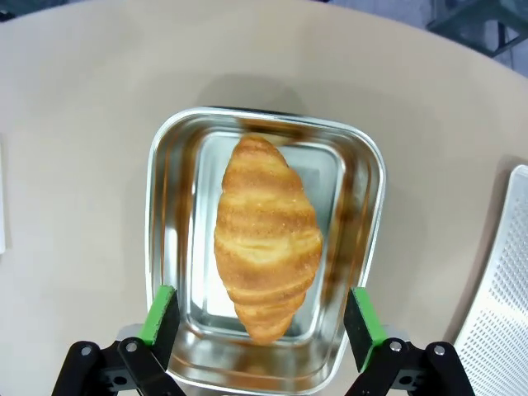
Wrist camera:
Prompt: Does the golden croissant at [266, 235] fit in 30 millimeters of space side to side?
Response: No.

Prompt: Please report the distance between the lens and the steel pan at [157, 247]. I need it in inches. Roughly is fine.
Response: 7 inches.

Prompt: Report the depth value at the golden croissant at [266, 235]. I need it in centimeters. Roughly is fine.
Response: 17 centimeters.

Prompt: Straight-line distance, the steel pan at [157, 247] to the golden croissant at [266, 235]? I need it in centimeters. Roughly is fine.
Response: 7 centimeters.

